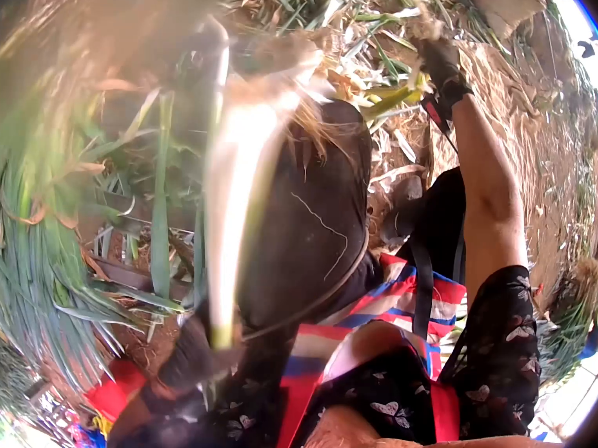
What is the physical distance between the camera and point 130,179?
0.64 metres

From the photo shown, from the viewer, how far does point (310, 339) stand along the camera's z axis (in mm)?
259

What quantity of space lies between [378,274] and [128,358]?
3.548 ft

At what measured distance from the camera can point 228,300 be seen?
0.25m

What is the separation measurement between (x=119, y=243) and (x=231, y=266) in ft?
2.33

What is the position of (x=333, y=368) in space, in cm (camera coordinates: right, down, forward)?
(3.5, 13.7, 19.6)

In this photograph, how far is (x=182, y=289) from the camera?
407 mm

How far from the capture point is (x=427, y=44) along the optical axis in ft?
0.91

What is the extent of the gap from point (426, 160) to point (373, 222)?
31.7 cm

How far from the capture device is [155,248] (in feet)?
1.20

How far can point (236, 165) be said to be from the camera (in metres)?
0.23

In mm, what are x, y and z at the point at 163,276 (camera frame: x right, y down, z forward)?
(-244, 99, 382)

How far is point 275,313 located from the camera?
0.35 m

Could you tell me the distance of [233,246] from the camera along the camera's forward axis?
0.24m

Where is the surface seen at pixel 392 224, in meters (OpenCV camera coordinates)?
(0.319, 0.005, 0.774)
